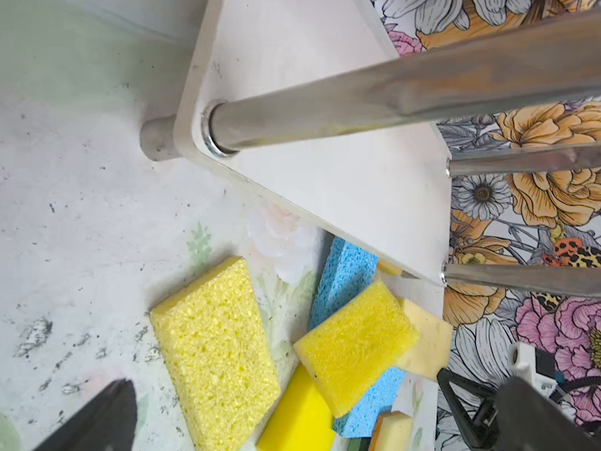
The separation between the fingertips and the pale yellow sponge located at (426,357) measures 42.5 cm.
Centering the tool tip on the thick yellow sponge located at (205,322) calls for a sideways translation of 7.9 cm left.
The forward distance from the fingertips along the gripper's pointing direction to the thick yellow sponge located at (205,322) is 12.7 cm.
